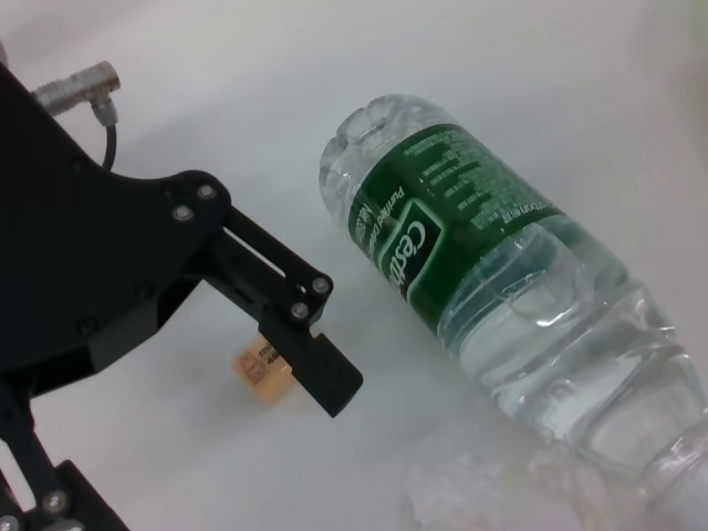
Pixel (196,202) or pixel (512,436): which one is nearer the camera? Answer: pixel (196,202)
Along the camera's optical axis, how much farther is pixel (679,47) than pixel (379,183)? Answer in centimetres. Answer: approximately 7.0 cm
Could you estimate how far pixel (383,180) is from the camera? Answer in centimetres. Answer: approximately 22.6 cm
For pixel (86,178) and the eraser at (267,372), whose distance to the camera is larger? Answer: the eraser at (267,372)
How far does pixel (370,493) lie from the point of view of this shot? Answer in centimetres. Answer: approximately 23.4 cm
